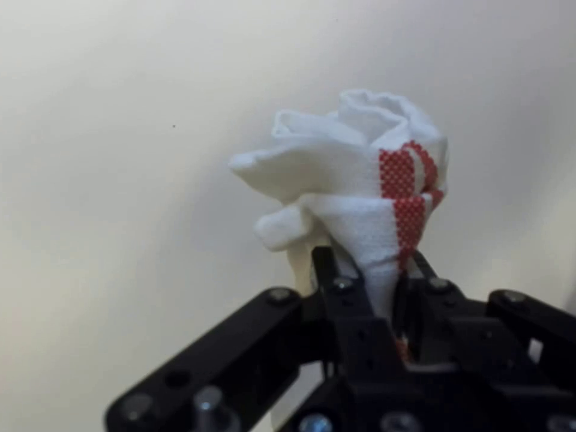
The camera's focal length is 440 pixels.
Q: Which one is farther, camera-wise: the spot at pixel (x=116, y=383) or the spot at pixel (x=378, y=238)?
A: The spot at pixel (x=116, y=383)
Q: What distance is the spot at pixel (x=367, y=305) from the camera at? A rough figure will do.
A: 12 centimetres
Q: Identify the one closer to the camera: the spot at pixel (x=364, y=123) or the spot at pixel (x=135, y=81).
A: The spot at pixel (x=364, y=123)
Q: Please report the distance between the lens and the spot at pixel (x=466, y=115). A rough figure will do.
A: 34 centimetres
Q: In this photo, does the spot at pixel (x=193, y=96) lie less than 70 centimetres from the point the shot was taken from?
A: Yep
